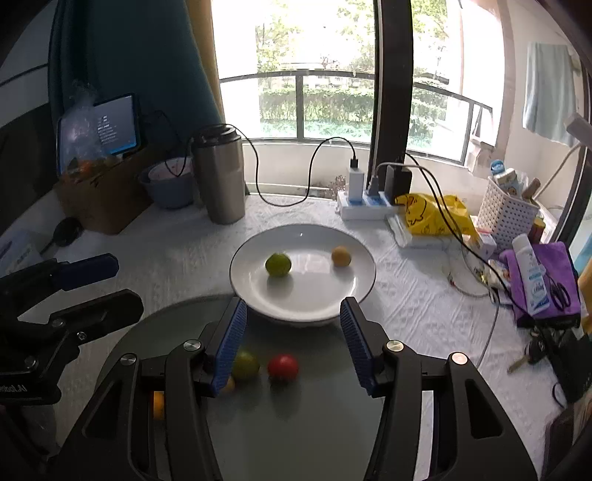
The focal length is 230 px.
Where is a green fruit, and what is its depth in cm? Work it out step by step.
Location: (278, 264)
Edges: (265, 264), (291, 264)
Size in pixels = 291 − 265 = 26 px
True size ≈ 3.2 cm
Distance from the camera = focal length × true size / size in pixels = 230 × 3.2 / 26 = 28.3 cm
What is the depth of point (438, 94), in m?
1.32
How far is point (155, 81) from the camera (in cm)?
37.9
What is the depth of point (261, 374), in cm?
19.0
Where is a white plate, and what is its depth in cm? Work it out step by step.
Location: (309, 296)
Edges: (229, 274), (375, 274)
Size in pixels = 375 − 229 = 146 px
True size ≈ 17.3 cm
Distance from the camera = focal length × true size / size in pixels = 230 × 17.3 / 146 = 27.3 cm
